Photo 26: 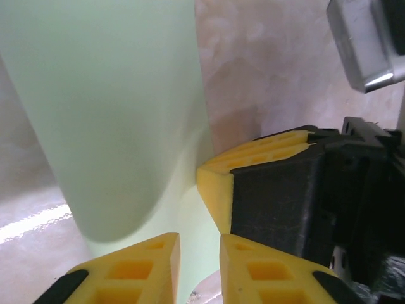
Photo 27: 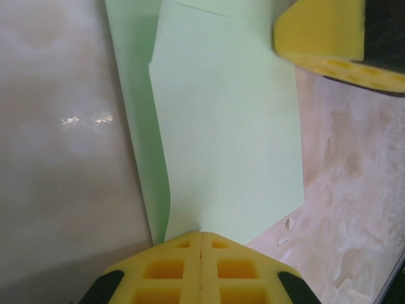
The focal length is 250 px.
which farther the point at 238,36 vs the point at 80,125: point at 238,36
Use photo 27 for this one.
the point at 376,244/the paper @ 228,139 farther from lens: point at 376,244
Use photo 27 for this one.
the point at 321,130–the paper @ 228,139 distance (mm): 79
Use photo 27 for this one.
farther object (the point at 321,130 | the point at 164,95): point at 321,130
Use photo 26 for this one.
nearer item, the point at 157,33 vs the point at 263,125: point at 157,33
